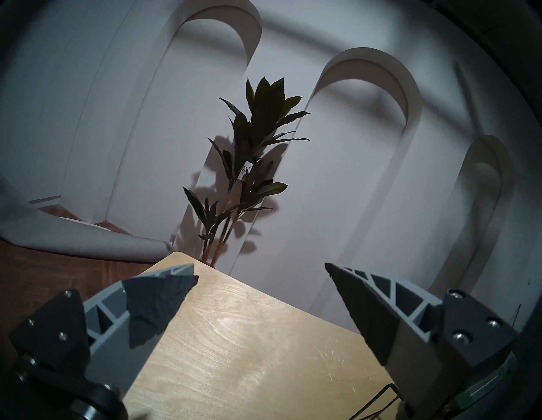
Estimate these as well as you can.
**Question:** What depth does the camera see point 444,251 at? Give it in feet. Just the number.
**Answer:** 5.4

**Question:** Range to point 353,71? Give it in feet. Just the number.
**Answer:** 4.8

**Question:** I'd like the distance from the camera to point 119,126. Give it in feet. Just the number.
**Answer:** 4.8

